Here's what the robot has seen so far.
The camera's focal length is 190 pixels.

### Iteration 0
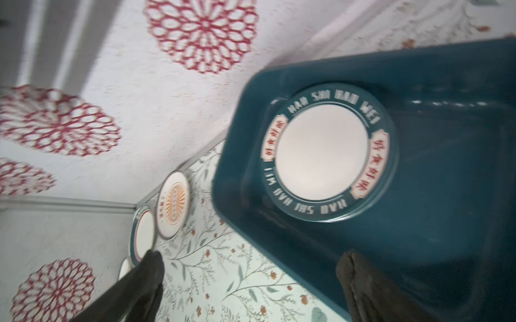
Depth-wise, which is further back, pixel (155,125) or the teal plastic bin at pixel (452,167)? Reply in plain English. The more distant is pixel (155,125).

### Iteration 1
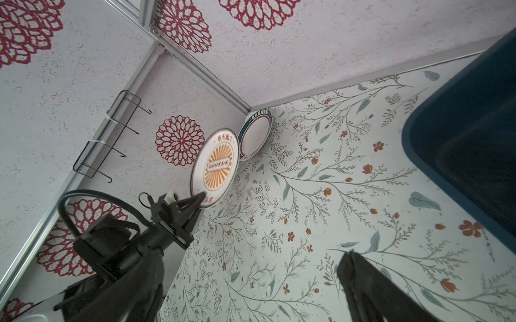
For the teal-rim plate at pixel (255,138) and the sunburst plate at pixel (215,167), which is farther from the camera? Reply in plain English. Probably the teal-rim plate.
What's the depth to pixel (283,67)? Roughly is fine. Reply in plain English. Pixel (283,67) sits about 51 centimeters away.
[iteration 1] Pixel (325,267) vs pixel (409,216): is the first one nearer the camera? no
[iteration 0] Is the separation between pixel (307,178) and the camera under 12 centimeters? no
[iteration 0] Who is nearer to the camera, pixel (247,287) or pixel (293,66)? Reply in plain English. Looks like pixel (293,66).
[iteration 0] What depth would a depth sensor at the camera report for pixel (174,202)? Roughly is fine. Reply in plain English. It's 54 centimeters away.
